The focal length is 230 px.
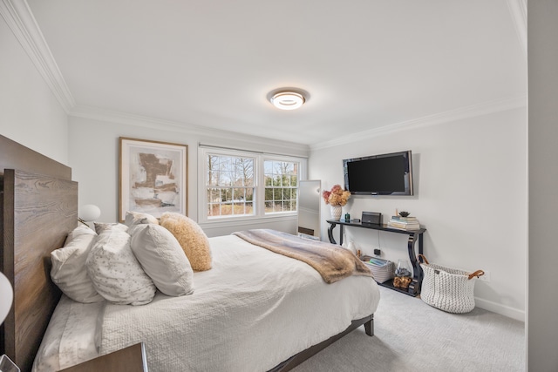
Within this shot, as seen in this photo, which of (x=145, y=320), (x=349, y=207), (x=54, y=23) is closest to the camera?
(x=145, y=320)

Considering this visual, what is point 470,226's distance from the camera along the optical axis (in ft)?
9.28

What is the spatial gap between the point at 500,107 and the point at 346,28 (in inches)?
94.0

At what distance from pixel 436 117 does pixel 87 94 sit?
422 centimetres

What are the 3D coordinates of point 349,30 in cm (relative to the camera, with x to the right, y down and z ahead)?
(45, -101, 147)

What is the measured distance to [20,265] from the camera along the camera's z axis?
87 cm

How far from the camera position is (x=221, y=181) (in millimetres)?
4082

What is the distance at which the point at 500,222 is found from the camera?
2607 millimetres

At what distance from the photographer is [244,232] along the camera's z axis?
3.09 m

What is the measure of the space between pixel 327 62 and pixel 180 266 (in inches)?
72.5

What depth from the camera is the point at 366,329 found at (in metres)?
2.18

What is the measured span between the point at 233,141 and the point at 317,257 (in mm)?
2783

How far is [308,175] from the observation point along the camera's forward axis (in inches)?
203

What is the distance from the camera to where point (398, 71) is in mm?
1958

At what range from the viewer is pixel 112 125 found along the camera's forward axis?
9.93 feet

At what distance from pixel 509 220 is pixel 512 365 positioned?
147cm

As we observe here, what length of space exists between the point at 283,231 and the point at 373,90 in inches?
127

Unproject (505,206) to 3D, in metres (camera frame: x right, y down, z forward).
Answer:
(2.56, 0.24, 2.58)

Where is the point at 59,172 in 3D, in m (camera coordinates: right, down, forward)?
(-1.73, -0.10, 1.79)

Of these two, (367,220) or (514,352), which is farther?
(367,220)

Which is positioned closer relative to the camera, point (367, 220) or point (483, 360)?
point (483, 360)

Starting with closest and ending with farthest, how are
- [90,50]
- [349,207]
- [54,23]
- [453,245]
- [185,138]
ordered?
[54,23], [90,50], [453,245], [185,138], [349,207]
